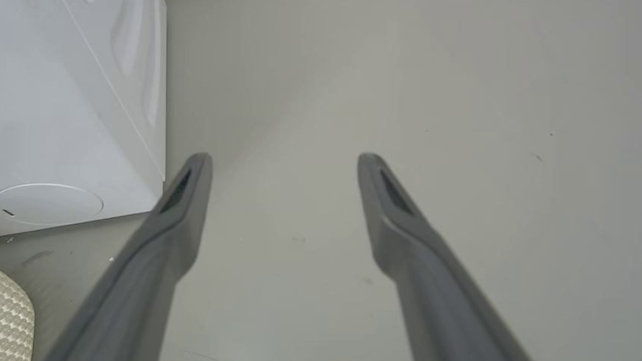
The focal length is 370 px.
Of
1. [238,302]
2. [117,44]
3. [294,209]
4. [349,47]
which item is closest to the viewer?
[117,44]

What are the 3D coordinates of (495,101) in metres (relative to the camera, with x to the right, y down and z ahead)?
(0.286, -0.133, 0.638)

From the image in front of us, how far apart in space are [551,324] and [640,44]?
597mm

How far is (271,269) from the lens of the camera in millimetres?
478

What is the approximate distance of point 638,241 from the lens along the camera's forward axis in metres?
0.529

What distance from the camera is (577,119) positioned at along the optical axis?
0.628m

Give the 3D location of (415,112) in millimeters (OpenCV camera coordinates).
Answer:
(151, -112, 617)

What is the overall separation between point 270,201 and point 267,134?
0.377 ft

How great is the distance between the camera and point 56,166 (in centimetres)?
34.3

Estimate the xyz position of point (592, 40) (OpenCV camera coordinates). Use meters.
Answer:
(0.513, -0.267, 0.729)

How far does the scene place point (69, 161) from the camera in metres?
0.342

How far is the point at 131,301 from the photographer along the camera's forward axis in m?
0.068

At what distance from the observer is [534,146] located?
23.51 inches

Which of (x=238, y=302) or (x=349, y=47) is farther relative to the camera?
(x=349, y=47)

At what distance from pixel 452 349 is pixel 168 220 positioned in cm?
6.2

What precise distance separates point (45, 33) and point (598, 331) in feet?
2.051

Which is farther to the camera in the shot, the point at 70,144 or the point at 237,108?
the point at 237,108

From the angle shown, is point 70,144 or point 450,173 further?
point 450,173

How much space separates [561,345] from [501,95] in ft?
1.245

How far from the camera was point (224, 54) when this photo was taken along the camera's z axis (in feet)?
2.172

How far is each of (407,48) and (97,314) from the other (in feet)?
2.330

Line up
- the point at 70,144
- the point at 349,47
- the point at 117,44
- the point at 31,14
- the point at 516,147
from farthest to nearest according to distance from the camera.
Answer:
the point at 349,47
the point at 516,147
the point at 117,44
the point at 70,144
the point at 31,14

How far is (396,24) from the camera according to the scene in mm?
722
